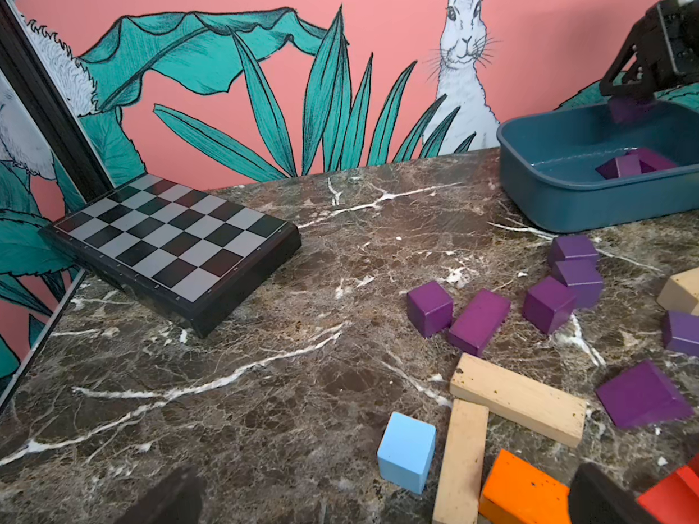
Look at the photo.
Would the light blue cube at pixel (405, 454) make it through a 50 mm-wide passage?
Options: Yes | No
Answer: Yes
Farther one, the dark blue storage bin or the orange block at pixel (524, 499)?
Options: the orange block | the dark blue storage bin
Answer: the dark blue storage bin
